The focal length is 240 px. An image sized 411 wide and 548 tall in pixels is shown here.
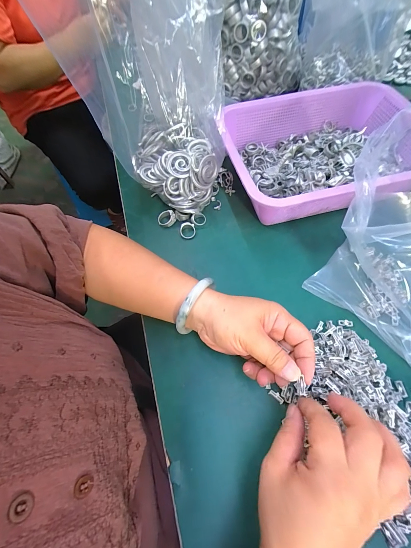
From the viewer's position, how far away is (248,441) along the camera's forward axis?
0.816 feet

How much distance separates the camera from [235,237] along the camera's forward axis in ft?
1.20

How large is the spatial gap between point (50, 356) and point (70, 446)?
0.07 metres

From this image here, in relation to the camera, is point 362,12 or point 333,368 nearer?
point 333,368

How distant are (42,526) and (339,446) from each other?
0.641ft

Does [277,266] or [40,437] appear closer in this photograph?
[40,437]

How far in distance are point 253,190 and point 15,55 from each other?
0.66 m

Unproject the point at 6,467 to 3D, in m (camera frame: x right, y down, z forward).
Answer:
(-0.119, 0.116, 0.145)

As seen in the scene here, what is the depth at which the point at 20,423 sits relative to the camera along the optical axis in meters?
0.16

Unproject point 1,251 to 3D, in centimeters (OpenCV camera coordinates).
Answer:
(-17.0, -1.9, 20.1)

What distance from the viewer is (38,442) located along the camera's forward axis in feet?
0.52

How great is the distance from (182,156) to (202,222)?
97 mm

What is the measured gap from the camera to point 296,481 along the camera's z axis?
0.543 ft

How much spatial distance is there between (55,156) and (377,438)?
3.246 feet

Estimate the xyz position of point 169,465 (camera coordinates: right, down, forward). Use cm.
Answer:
(-3.6, 19.0, 23.9)

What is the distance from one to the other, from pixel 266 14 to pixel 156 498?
0.69 meters

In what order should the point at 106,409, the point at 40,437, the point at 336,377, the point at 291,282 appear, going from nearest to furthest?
the point at 40,437 < the point at 106,409 < the point at 336,377 < the point at 291,282

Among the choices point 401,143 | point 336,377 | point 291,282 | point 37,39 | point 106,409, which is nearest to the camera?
point 106,409

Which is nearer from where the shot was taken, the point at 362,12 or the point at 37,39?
the point at 362,12

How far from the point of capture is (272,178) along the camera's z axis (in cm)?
37.0

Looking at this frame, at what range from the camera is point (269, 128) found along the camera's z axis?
42.0 cm

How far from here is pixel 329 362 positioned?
26.3cm

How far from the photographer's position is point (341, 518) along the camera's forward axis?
14.8cm
